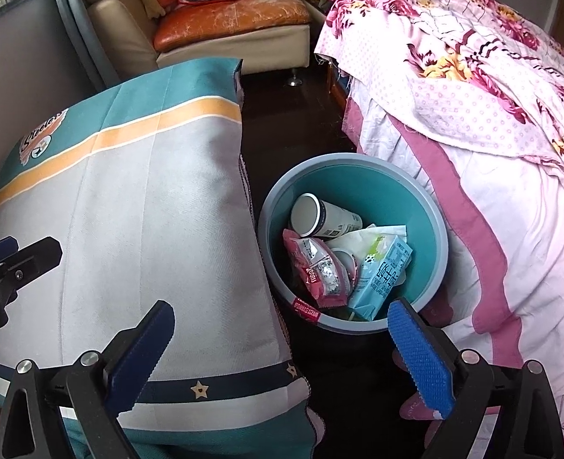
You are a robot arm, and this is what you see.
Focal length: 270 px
> What distance is the surface at (212,225) from the camera at in cm? Leave out the unit.
24.9
> Need depth of the surface at (124,27) from the camera. I need it in cm. Leave out the unit.
64.3
> What's the camera's distance to the surface at (305,445) in cm? Leave out the unit.
20.2
> Is the surface at (200,99) farther from the camera than the surface at (223,67)?
no
> Can you measure the surface at (305,445) to the surface at (374,286) in cm? Leave out the unit.
20.8
